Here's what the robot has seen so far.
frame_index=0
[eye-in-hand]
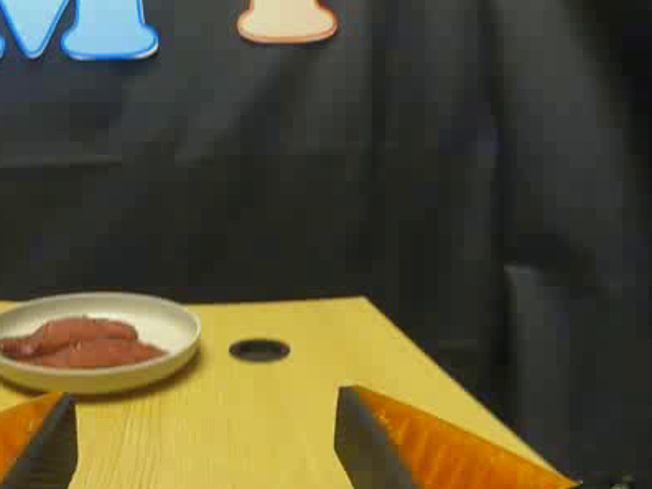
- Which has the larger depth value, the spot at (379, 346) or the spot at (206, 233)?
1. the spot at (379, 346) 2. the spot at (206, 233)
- 2.
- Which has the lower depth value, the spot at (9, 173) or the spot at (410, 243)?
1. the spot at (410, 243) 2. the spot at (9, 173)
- 2.
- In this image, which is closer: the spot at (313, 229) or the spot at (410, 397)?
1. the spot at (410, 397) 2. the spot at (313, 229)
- 1.
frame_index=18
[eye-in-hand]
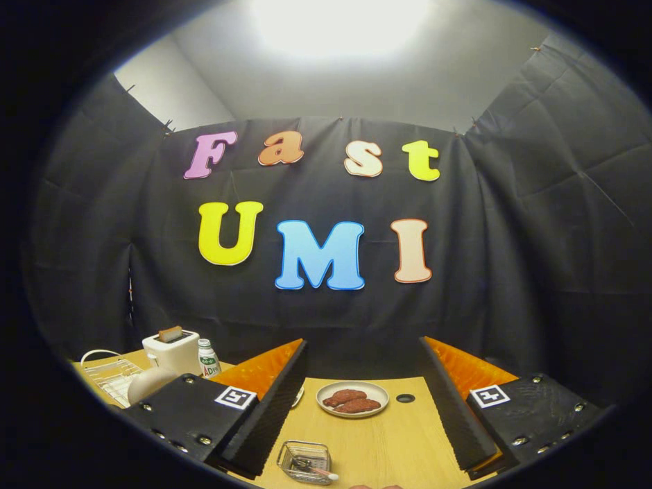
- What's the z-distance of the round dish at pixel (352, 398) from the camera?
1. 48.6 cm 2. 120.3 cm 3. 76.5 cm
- 1.
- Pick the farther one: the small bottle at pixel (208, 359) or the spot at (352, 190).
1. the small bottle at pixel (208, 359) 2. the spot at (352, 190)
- 2.
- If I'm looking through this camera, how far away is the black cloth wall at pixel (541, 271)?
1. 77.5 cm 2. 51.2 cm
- 2.
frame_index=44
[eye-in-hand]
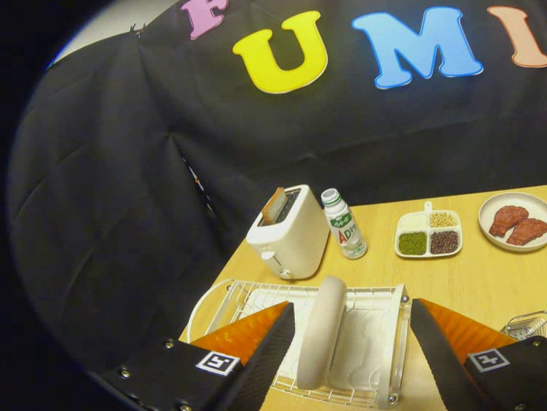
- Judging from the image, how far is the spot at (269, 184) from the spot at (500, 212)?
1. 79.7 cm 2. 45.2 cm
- 1.
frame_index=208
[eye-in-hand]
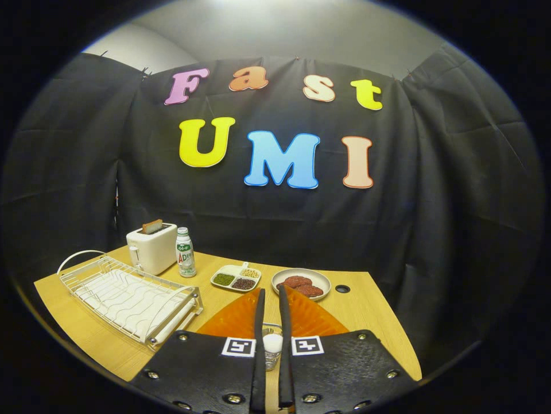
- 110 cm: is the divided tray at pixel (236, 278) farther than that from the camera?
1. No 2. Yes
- 1.
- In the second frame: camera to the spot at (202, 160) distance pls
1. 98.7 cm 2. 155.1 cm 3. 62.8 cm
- 1.
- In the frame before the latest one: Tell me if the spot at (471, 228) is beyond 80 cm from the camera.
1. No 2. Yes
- 1.
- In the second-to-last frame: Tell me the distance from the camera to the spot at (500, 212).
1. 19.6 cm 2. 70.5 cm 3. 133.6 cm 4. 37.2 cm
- 4.
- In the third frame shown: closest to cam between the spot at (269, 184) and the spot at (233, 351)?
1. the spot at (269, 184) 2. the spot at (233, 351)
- 2.
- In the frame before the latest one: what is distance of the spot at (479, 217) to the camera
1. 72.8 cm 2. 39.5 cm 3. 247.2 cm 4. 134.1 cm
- 2.
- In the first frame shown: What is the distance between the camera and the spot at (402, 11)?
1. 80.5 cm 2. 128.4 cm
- 1.
